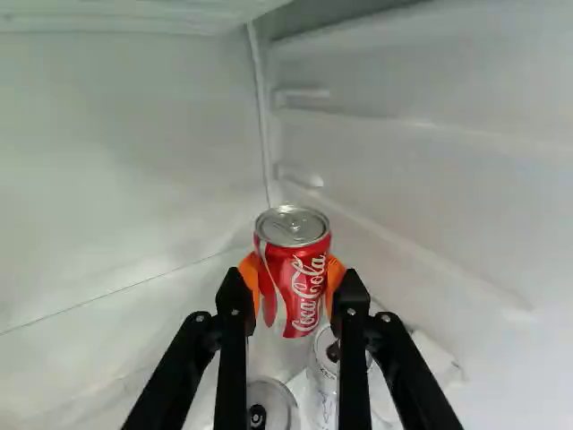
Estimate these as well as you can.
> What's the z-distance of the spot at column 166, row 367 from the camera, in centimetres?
9.5 centimetres
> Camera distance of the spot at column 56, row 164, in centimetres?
24.3 centimetres
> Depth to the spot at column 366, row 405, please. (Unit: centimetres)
8.3 centimetres
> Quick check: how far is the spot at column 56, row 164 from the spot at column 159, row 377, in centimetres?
29.7 centimetres
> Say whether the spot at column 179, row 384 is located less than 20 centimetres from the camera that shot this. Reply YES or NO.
YES
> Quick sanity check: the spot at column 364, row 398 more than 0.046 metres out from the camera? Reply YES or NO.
YES
